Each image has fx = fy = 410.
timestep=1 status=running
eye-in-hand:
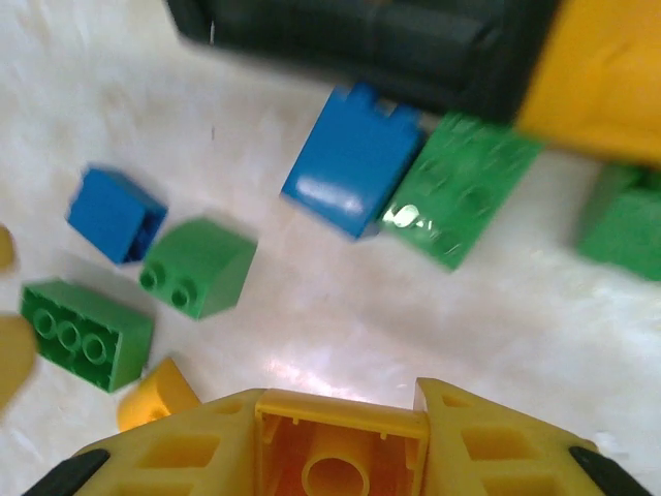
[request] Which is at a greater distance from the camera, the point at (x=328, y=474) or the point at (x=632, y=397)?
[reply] The point at (x=632, y=397)
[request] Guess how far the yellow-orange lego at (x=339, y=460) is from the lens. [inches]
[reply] 3.3 inches
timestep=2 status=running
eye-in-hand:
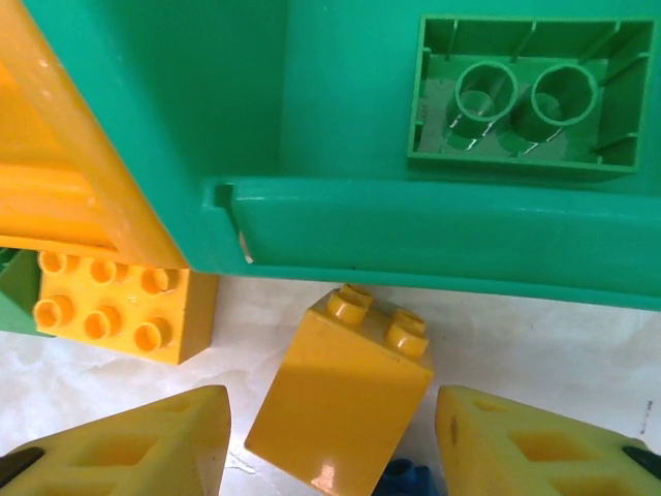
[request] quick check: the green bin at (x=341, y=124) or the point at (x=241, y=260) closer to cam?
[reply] The point at (x=241, y=260)
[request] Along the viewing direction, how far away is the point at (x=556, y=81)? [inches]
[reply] 3.5 inches
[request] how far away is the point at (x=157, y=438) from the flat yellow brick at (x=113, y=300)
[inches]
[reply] 2.4 inches
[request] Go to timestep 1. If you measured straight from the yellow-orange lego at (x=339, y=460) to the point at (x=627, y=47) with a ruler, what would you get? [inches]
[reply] 4.3 inches
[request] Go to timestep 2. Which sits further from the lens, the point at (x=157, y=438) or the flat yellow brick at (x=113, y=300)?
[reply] The flat yellow brick at (x=113, y=300)
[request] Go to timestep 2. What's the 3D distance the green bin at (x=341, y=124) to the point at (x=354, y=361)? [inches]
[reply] 2.6 inches
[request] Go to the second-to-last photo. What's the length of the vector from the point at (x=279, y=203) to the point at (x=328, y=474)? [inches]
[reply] 4.5 inches
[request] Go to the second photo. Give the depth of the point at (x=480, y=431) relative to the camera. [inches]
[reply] 2.7 inches
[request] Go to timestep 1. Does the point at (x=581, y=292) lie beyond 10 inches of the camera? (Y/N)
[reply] N
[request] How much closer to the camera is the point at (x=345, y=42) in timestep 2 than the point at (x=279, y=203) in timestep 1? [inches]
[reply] 2.4 inches
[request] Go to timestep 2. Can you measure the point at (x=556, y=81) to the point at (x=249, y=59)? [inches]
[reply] 2.7 inches
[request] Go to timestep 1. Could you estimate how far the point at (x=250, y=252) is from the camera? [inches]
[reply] 6.9 inches
